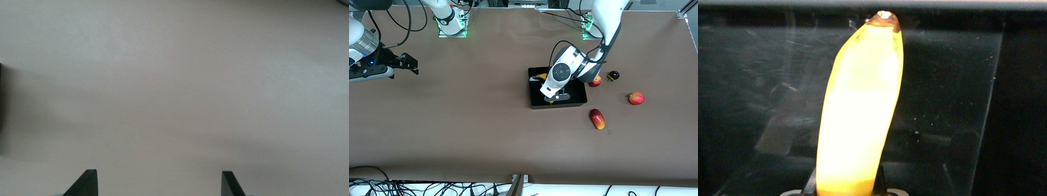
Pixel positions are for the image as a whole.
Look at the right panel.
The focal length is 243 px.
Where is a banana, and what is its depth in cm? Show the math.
Pixel: (861, 122)
Edges: (821, 116), (888, 129)
Apparent span = √((888 − 821)² + (129 − 116)²) = 68 px
Real span ≈ 3.2 cm
Distance from the camera = focal length × real span / apparent span = 243 × 3.2 / 68 = 11.4 cm
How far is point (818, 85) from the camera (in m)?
0.236
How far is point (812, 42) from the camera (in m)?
0.222
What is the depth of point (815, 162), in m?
0.268
